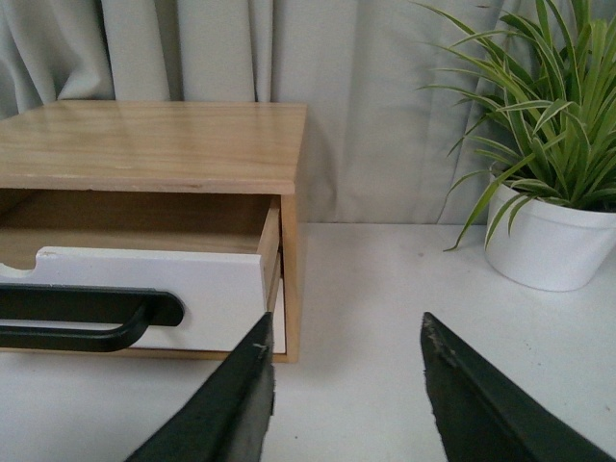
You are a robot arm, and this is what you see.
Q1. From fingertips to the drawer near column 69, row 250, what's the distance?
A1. 20.7 centimetres

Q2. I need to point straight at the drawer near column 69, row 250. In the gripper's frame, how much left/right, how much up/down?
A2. left: 15.6 centimetres, down: 5.7 centimetres

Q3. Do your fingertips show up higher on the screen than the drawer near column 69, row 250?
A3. no

